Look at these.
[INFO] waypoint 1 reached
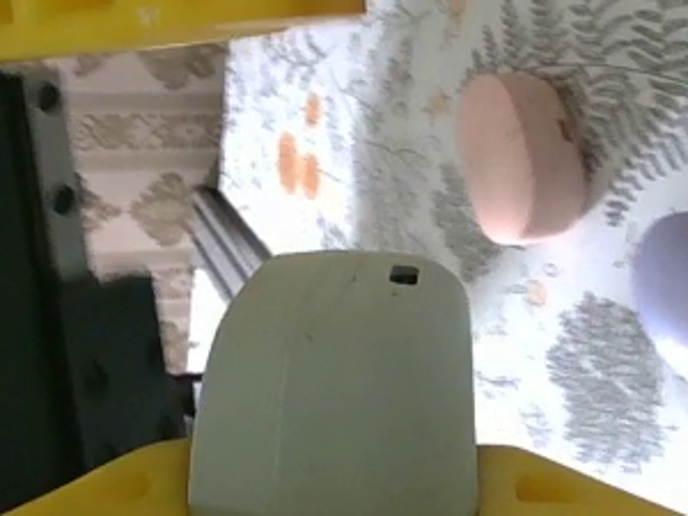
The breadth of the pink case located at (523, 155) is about 1.6 inches.
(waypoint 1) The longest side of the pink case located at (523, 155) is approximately 2.2 inches.
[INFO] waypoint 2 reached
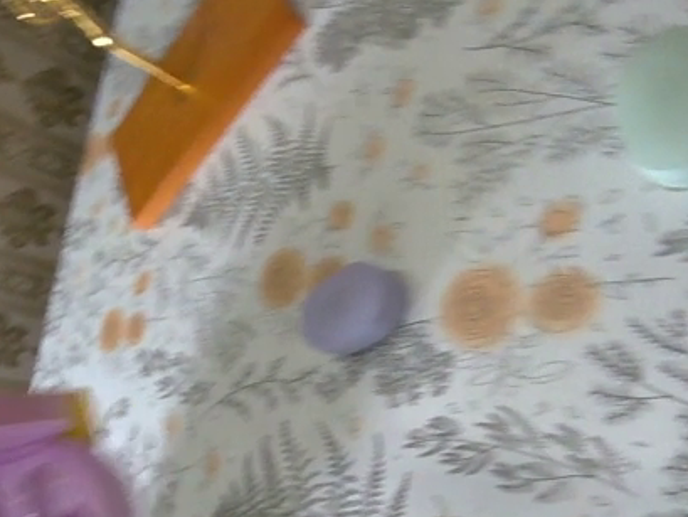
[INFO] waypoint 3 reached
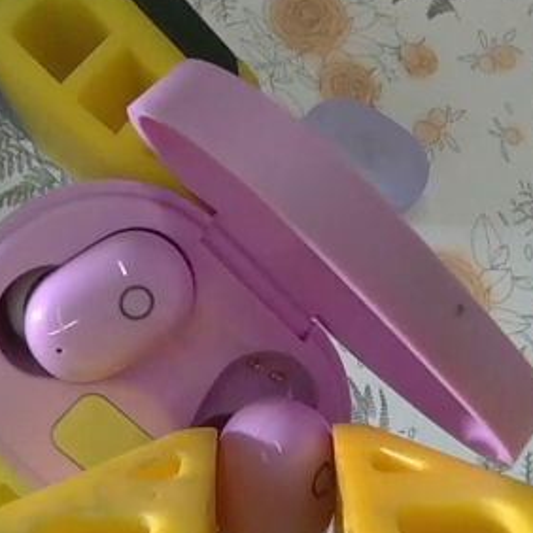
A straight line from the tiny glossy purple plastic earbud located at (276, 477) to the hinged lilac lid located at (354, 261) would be 1.3 inches long.
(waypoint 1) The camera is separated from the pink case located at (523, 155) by 11.2 inches.
